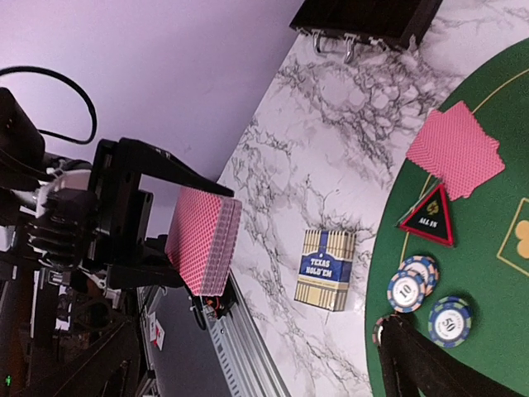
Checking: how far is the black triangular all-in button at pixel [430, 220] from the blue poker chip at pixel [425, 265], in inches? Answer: About 1.7 inches apart.
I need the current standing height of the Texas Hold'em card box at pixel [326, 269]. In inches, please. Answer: I'd say 0.8 inches.
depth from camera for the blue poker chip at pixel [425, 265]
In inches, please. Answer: Somewhere near 8.8 inches.
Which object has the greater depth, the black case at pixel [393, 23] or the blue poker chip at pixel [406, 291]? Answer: I think the black case.
